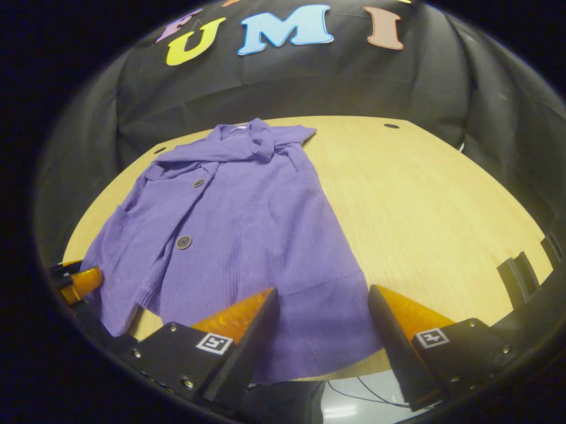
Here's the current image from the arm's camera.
<question>Work out how far pixel (x=190, y=270) is from the camera's viewpoint. In centimeters, please. Say it as you would aloud.</question>
<answer>seventeen centimetres</answer>
<question>Is it pixel (x=300, y=250) or the cardigan at (x=247, y=218) that's closer to the camera?</question>
<answer>pixel (x=300, y=250)</answer>
<question>What's the depth to pixel (x=191, y=105) (centimeters)? Say it as you would aloud.</question>
<answer>fifty-nine centimetres</answer>
<question>Would you say pixel (x=384, y=92) is behind pixel (x=342, y=235), depth-wise, from the camera's view? Write 1 for yes and 0 for no.</question>
<answer>1</answer>
<question>Of pixel (x=458, y=221) and pixel (x=316, y=101), which one is farther from the camera?</question>
<answer>pixel (x=316, y=101)</answer>
